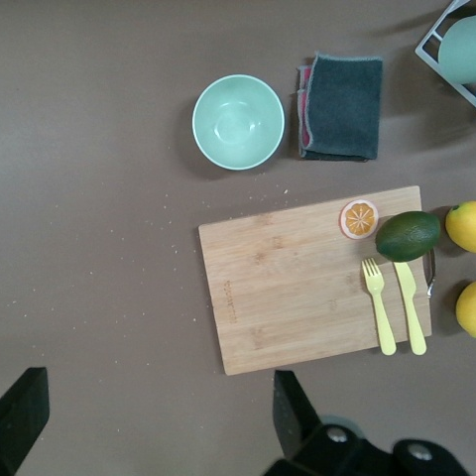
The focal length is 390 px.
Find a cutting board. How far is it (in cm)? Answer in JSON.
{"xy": [316, 280], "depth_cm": 57.0}
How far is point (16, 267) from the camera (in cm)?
57.3
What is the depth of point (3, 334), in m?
0.590
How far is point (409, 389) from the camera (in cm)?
61.7
